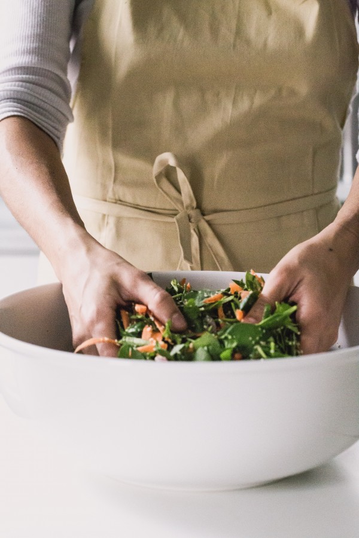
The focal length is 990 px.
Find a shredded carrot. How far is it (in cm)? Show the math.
Location: (96, 342)
Opposite edges: (77, 346), (117, 340)
Size in pixels = sqrt((117 - 77)^2 + (346 - 340)^2) = 40 px
Real size ≈ 4.2 cm
Depth = focal length * real size / size in pixels = 990 * 4.2 / 40 = 104.0 cm
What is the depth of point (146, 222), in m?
1.487
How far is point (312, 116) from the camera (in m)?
1.488
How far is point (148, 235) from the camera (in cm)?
148.3
